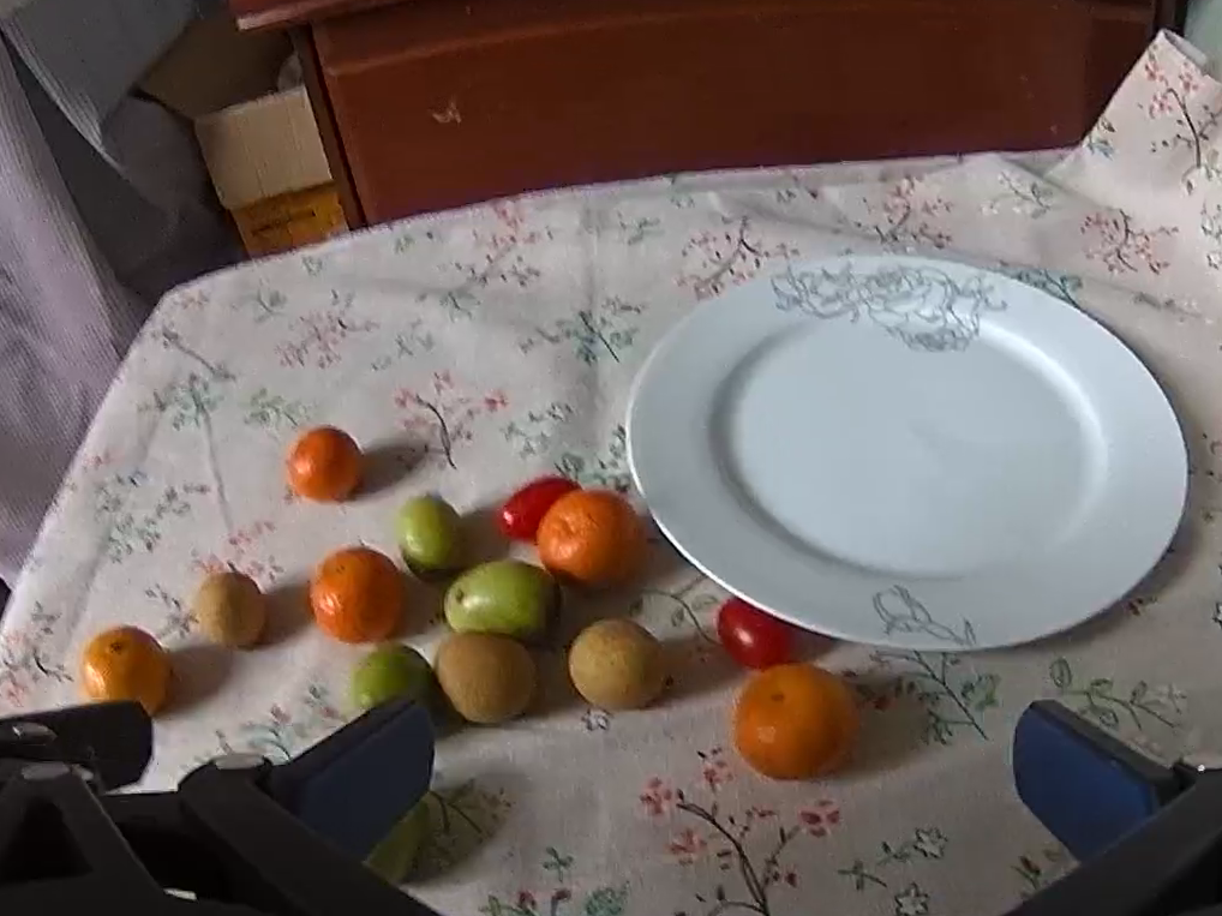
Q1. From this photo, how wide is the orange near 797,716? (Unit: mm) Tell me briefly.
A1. In reality, the orange near 797,716 is 33 mm wide.

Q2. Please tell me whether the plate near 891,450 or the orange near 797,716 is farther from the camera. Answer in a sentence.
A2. Of the plate near 891,450 and the orange near 797,716, the more remote from the camera is the plate.

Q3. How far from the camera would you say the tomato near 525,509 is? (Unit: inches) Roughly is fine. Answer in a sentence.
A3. From the lens, the tomato near 525,509 is about 12 in away.

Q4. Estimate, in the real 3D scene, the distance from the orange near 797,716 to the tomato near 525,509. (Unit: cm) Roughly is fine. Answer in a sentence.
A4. The real-world distance between the orange near 797,716 and the tomato near 525,509 is approximately 12 cm.

